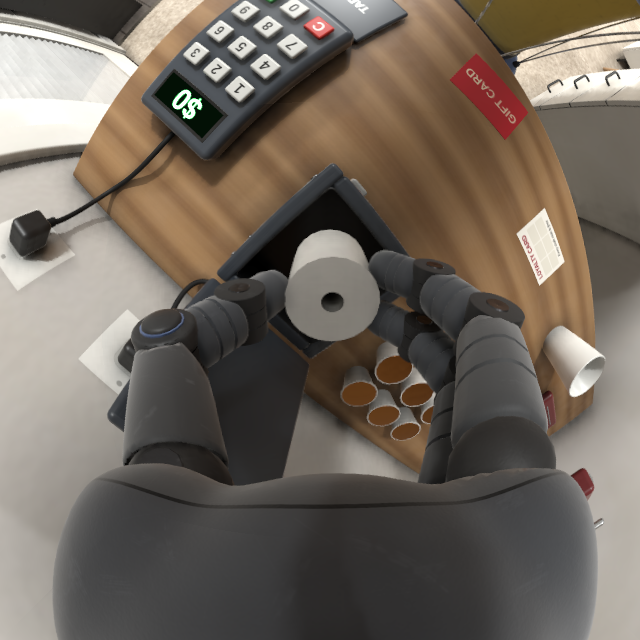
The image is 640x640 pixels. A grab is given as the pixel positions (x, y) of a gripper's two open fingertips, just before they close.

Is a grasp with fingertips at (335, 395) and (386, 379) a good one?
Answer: Yes

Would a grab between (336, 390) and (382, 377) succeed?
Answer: Yes

